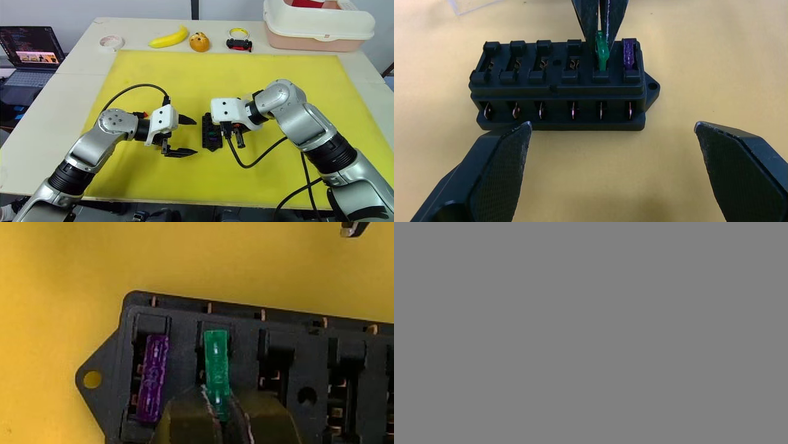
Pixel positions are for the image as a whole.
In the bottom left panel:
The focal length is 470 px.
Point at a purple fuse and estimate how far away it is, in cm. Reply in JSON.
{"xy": [151, 378], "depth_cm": 10.9}
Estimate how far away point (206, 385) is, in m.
0.104
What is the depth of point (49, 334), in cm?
13.3
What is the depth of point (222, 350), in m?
0.106
